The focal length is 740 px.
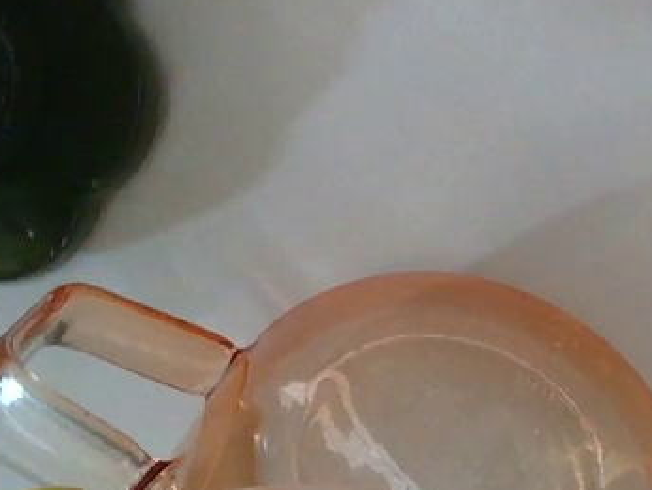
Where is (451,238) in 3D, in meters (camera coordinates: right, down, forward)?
(0.027, -0.001, 0.160)

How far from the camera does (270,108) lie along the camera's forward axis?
0.556ft

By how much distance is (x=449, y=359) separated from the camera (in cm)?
15.5

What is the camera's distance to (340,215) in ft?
0.547

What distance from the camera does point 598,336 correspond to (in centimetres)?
15.3

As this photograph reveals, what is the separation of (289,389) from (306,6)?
8.5 cm

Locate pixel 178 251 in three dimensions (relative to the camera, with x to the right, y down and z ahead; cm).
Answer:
(-3.5, 0.2, 17.9)

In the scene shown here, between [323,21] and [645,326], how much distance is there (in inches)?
3.74

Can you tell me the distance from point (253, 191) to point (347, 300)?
0.033 m

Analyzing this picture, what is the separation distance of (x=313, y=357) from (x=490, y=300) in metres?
0.041

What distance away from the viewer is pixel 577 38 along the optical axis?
0.149 meters

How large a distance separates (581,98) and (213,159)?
0.083m

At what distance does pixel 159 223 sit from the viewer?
0.590 feet

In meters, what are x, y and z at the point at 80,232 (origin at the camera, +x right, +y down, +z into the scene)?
(-0.061, -0.003, 0.186)

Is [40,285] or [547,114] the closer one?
[547,114]

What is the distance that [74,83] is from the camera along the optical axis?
6.80 inches

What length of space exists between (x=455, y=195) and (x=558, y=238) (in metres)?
0.024

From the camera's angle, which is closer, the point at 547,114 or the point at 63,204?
the point at 547,114

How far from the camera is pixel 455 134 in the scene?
0.158m

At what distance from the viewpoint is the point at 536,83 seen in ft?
0.500

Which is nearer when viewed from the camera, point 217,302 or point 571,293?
point 571,293
